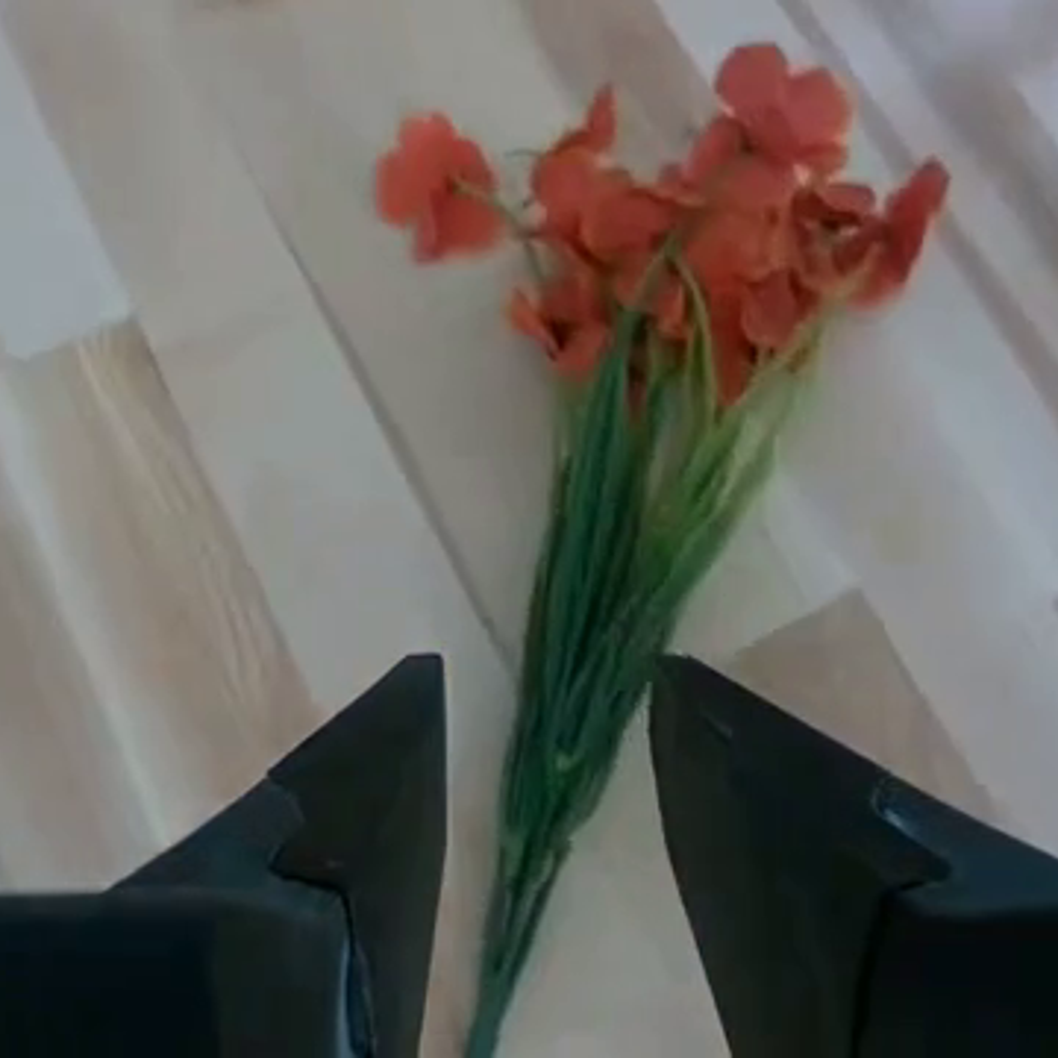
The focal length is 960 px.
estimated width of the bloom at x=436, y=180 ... 3.3 cm.
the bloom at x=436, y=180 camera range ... 25.8 cm.
